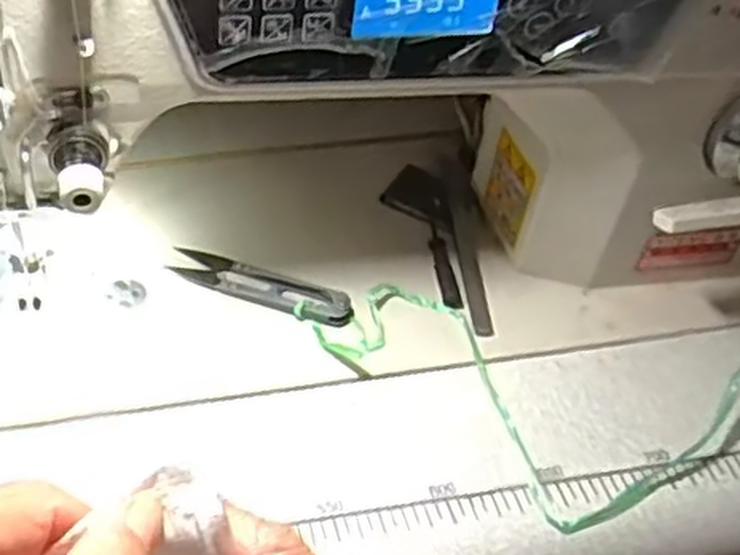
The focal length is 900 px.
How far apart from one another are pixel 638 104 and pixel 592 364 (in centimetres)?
12.7

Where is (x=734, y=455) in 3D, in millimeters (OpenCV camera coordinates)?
(157, 77, 431)

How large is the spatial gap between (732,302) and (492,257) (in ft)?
0.397

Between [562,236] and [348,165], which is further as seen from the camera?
[348,165]

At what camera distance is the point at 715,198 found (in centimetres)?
44.3

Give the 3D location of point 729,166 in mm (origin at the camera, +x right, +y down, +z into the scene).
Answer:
(160, -52, 432)

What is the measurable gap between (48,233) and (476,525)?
257mm

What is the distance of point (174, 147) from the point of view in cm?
52.1

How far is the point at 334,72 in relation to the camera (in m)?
0.348

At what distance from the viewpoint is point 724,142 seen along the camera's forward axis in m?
0.422

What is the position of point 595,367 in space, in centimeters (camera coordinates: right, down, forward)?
(10.6, 4.2, 45.8)

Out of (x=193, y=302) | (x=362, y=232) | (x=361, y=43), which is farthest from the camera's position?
(x=362, y=232)

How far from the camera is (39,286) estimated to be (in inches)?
17.37

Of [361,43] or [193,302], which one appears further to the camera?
[193,302]

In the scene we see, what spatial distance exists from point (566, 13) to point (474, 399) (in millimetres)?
179

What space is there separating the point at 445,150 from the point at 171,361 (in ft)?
0.700

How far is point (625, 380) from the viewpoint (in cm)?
45.2

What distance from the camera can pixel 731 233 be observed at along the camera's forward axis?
478 mm

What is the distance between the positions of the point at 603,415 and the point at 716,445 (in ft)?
0.157

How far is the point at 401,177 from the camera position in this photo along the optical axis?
0.526 m

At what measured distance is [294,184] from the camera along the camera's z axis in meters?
0.525

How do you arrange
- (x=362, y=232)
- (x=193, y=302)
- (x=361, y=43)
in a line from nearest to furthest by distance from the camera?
(x=361, y=43) → (x=193, y=302) → (x=362, y=232)

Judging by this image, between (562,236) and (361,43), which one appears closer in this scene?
(361,43)
